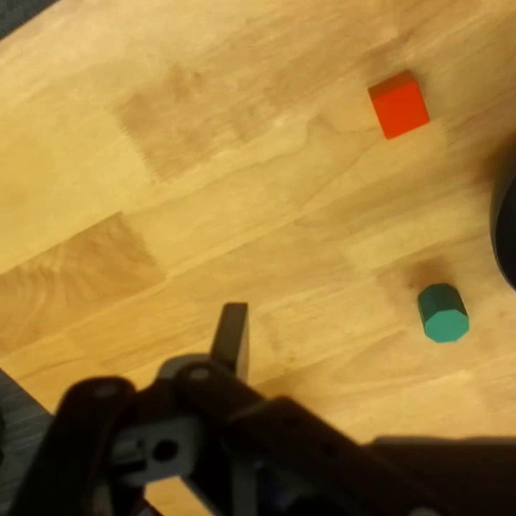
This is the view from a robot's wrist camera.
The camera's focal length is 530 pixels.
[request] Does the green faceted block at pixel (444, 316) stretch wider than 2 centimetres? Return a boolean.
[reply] True
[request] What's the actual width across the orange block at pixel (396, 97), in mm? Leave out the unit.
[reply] 32
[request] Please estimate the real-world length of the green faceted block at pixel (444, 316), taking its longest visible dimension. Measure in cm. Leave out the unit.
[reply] 5.1
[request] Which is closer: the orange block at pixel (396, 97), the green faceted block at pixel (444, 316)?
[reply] orange block
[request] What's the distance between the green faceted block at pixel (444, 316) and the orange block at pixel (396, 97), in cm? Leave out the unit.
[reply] 19.1
